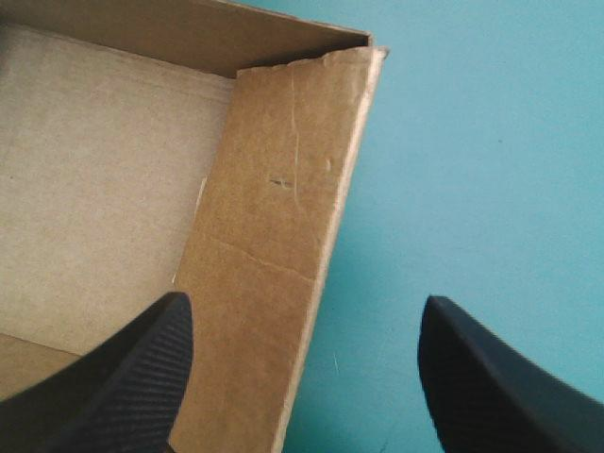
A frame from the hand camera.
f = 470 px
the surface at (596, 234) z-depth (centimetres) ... 26.3
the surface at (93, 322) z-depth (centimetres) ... 24.8
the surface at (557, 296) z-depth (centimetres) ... 26.1
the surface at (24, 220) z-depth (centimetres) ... 25.3
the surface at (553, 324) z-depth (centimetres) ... 26.0
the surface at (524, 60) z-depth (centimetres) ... 27.3
